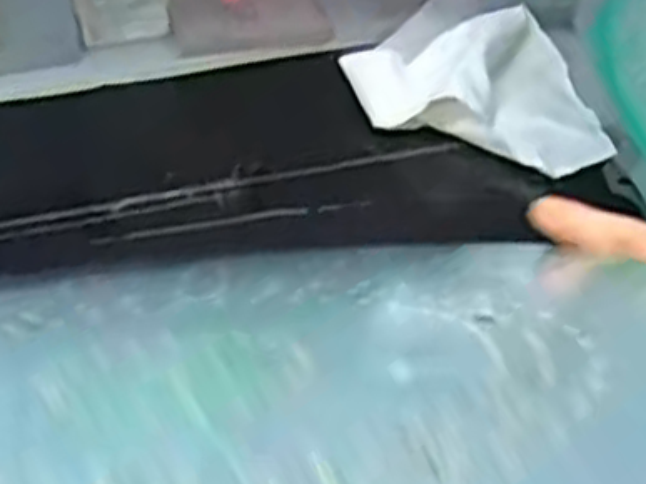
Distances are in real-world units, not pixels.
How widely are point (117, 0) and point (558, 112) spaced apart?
25.4 centimetres

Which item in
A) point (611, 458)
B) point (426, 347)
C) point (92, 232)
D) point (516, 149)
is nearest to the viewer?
point (611, 458)

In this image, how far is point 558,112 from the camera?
0.589 m

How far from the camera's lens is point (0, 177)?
0.669 meters

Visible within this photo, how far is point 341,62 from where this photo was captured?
24.40 inches

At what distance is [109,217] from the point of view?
55.2 centimetres

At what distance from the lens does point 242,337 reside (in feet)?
1.094

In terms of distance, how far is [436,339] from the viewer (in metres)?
0.318

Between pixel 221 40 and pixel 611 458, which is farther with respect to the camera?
pixel 221 40

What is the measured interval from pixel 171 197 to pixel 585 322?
290 millimetres

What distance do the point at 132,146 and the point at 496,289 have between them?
355 mm

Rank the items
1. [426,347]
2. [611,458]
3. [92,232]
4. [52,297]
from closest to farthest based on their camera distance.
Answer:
[611,458]
[426,347]
[52,297]
[92,232]

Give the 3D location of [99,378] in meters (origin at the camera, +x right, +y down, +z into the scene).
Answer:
(-0.064, 0.039, 0.319)

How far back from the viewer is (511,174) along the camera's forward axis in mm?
597

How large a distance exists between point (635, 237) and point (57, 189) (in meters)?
0.379

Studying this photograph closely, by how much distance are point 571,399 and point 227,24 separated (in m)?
0.449

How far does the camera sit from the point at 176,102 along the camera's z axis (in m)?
0.665

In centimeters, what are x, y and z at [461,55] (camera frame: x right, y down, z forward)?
(7.4, -9.9, 60.2)

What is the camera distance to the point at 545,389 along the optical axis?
10.83 inches

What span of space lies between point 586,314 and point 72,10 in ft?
1.322

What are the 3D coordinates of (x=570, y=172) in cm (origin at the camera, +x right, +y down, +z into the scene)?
(12.7, -3.5, 56.8)

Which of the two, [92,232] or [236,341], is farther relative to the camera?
[92,232]

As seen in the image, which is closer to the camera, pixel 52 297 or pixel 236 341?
pixel 236 341
